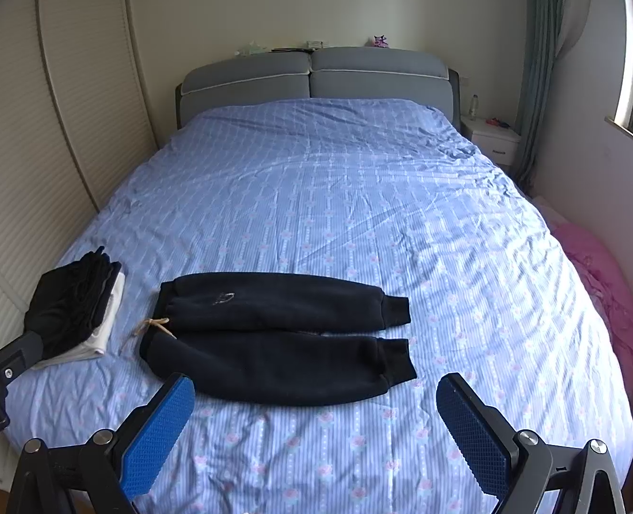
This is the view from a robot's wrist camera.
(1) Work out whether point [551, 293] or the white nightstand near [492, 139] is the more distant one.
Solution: The white nightstand near [492, 139]
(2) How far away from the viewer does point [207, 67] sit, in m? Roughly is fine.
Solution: 1.6 m
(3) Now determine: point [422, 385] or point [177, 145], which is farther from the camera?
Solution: Point [177, 145]
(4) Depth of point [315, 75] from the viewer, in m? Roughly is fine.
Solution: 1.6 m
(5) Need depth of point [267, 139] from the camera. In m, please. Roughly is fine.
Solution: 1.3 m
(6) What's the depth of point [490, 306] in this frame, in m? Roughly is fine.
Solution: 0.5 m
